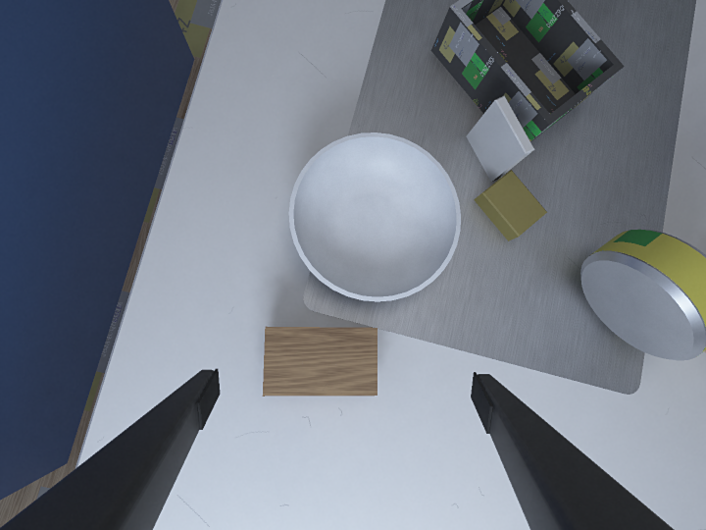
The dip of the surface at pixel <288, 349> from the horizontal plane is 0°.
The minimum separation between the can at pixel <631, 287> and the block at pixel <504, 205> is 41 millimetres.
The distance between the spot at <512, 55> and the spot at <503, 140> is 99 millimetres.
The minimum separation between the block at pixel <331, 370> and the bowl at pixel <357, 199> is 16 millimetres.
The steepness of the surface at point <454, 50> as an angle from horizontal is 90°.
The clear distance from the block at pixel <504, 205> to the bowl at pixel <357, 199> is 26 millimetres.
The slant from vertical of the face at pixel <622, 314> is 0°.
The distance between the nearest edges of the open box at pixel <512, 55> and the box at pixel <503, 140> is 17 millimetres.
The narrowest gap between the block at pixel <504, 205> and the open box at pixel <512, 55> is 24 millimetres.
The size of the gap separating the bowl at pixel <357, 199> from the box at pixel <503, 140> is 42 millimetres.
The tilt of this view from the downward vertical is 10°.
